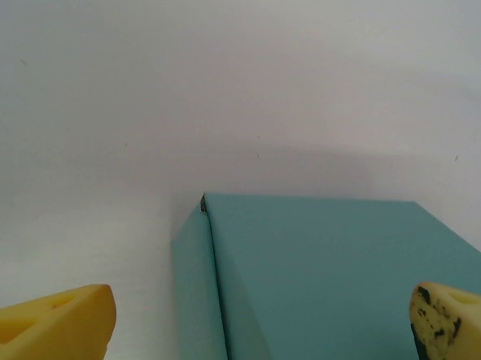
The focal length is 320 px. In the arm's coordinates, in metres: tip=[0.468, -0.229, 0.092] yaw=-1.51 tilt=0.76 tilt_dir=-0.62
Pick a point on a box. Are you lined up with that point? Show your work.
Box: pixel (325, 288)
Where the gripper would land if it went straight down: (245, 291)
Error right in the picture: about 0.027 m
Error up in the picture: about 0.000 m
Picture right, in the arm's axes = (cos(yaw), sin(yaw)) = (cos(-1.51), sin(-1.51)) = (0.061, -0.998)
Picture up, in the arm's axes = (-sin(yaw), cos(yaw)) = (0.998, 0.061)
Move = error right * picture right + error up * picture up = 0.027 * (0.061, -0.998) + 0.000 * (0.998, 0.061) = (0.002, -0.027) m
Goal = tip + move = (0.468, -0.229) + (0.002, -0.027) = (0.470, -0.256) m
Distance to move = sqrt(0.002^2 + (-0.027)^2) = 0.027 m
Lined up (within 0.02 m)? 0.027 >= 0.02, so no
